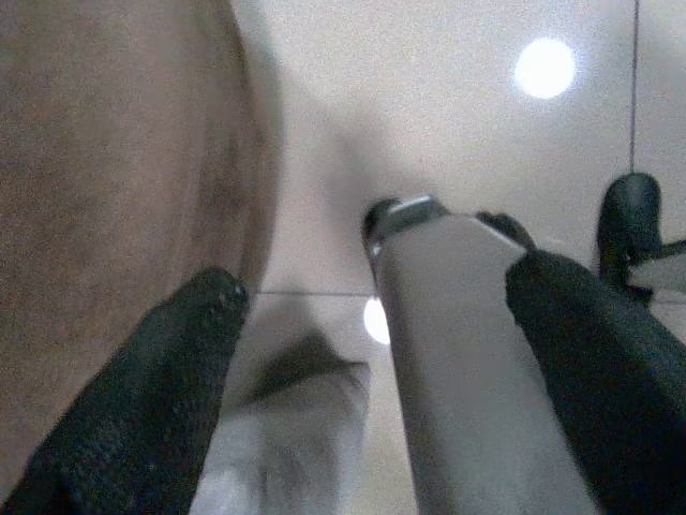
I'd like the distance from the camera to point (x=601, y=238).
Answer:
I'd estimate 22.6 inches.
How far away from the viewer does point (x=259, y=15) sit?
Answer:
Looks like 23.5 inches.
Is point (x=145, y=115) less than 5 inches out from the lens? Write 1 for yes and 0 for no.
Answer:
0
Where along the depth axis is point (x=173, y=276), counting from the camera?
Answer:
10.4 inches.
